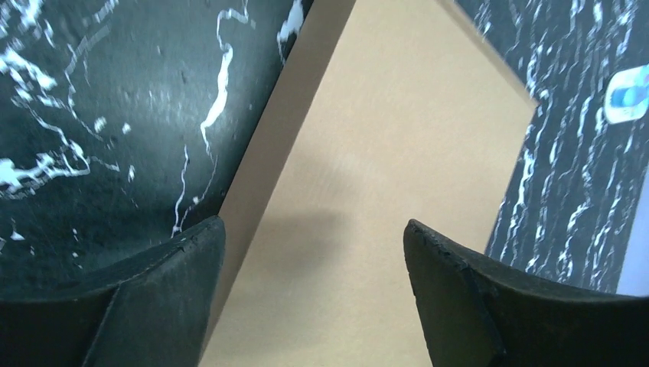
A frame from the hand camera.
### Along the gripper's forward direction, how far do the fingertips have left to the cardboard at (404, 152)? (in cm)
5.6

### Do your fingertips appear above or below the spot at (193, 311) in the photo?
above

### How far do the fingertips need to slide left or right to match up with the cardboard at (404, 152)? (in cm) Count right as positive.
+5.2

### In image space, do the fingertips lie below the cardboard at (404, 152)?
yes

